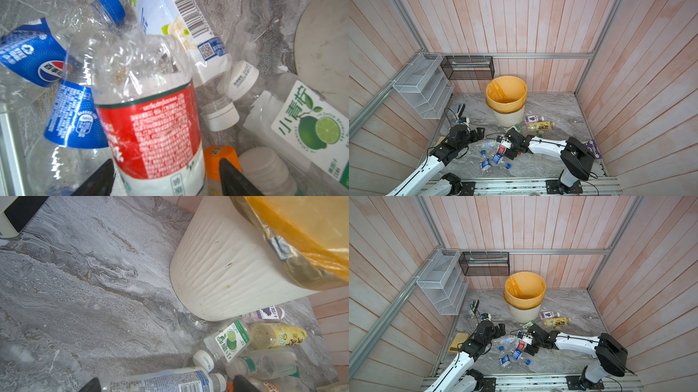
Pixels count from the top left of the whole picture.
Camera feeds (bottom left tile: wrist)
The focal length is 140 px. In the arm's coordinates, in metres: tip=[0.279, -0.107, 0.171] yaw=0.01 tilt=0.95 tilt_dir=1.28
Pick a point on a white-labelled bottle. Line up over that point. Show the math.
White-labelled bottle: pixel (157, 391)
Going straight down, the gripper lands at: (135, 379)
Error right in the image ≈ 0.031 m
Error up in the image ≈ -0.014 m
Image right, in the arm's axes = (cos(yaw), sin(yaw)) = (cos(0.01), sin(0.01)) = (1.000, 0.010)
Image up, in the arm's axes = (-sin(yaw), cos(yaw)) = (-0.010, 1.000)
Move = error right · image right + error up · image up = 0.031 · (1.000, 0.010) + (-0.014) · (-0.010, 1.000) = (0.031, -0.014) m
New position = tip + move = (0.279, -0.107) + (0.031, -0.014) = (0.310, -0.121) m
Length of the move = √(0.031² + (-0.014)²) = 0.034 m
Lined up before moving (within 0.02 m)? 0.034 ≥ 0.02, so no
